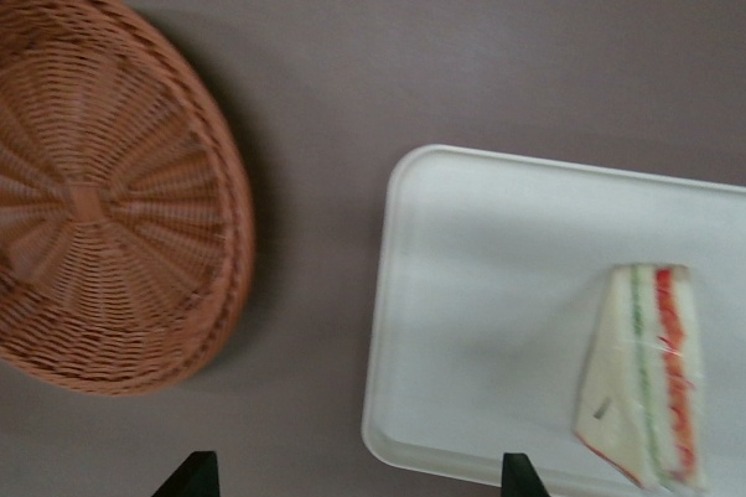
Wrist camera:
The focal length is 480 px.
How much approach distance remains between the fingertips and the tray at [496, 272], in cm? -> Close to 20.0 cm.
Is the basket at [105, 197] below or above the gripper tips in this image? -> The basket at [105, 197] appears above the gripper tips in the image.
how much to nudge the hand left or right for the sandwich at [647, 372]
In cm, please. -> Around 16.7 cm right.
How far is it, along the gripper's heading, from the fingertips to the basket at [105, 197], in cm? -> 22.1 cm ahead.
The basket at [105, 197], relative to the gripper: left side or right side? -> Should be left.
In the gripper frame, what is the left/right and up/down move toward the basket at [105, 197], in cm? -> The gripper should go 21.0 cm left and 9.8 cm up.
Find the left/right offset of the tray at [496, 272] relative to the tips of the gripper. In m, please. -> It comes to 0.084 m right.
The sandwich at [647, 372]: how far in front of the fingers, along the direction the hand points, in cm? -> Roughly 13.3 cm ahead of the tips.
